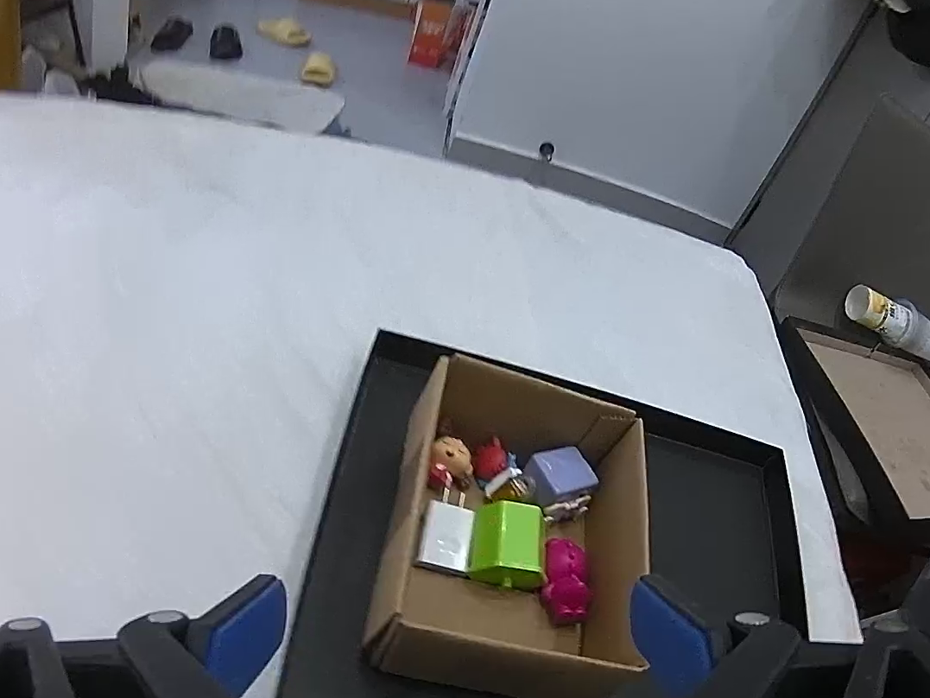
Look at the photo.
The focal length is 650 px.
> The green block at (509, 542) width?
roughly 0.050 m
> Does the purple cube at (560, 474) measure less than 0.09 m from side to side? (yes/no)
yes
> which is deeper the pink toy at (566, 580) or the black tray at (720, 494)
the black tray
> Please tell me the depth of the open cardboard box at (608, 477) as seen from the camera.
roughly 0.464 m
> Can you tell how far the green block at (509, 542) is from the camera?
roughly 0.412 m
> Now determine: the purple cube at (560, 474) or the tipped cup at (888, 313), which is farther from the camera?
the tipped cup
